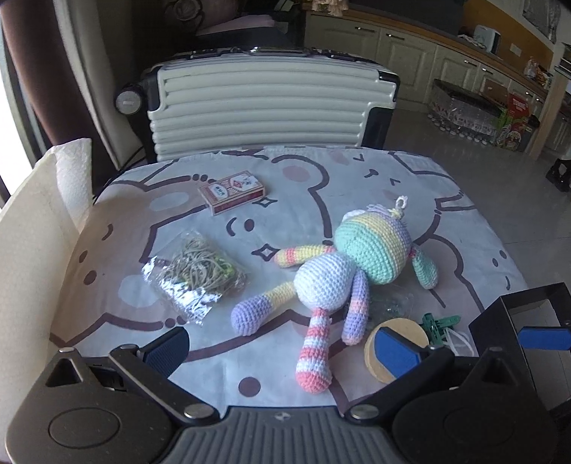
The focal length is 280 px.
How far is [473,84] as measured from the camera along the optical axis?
1.240m

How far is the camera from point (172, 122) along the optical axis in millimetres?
453

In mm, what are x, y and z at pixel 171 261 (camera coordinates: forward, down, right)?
(313, 32, -134)

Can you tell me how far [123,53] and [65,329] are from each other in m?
0.538

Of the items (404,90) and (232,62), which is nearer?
(232,62)

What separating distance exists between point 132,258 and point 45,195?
0.522 feet

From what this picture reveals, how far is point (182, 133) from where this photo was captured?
0.475 m

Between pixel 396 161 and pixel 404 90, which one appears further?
pixel 404 90

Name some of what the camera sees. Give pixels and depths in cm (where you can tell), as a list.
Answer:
- red card box [232,191]: 41.5 cm
- black open box [527,321]
- pastel crocheted doll [332,275]: 26.5 cm
- paper towel roll [26,253]
- cream suitcase [260,102]: 46.7 cm

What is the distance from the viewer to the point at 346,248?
288 millimetres

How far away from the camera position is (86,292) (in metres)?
0.299

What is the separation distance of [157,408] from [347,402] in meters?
0.225

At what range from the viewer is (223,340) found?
0.266 metres

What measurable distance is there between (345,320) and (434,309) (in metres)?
0.131

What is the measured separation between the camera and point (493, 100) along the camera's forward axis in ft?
3.819

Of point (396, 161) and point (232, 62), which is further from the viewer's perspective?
point (396, 161)

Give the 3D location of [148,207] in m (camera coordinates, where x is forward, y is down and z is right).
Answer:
(0.409, -0.043, -0.216)

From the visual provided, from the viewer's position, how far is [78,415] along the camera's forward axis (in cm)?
4.4
